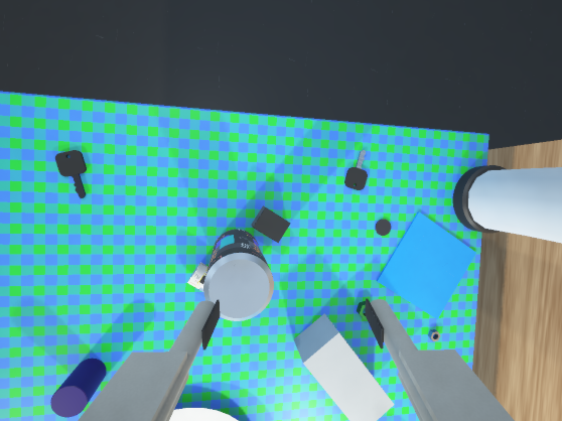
The camera sees the surface at (85, 321) at a depth of 13.4 inches.
The z-distance from the camera to the can seen at (238, 276) is 9.0 inches.
distance from the key seen at (357, 174) to the cylinder seen at (79, 388) is roughly 14.4 inches
Relative to the camera, the key seen at (357, 174) sits at a depth of 14.7 inches.
From the nut seen at (361, 309) to the block seen at (270, 224) it is 6.4 inches.
Behind the cylinder seen at (79, 388), at a greater camera distance, sits the nut seen at (361, 309), by 3.3 inches.
The scene depth at the surface at (418, 2) is 52.3 inches.
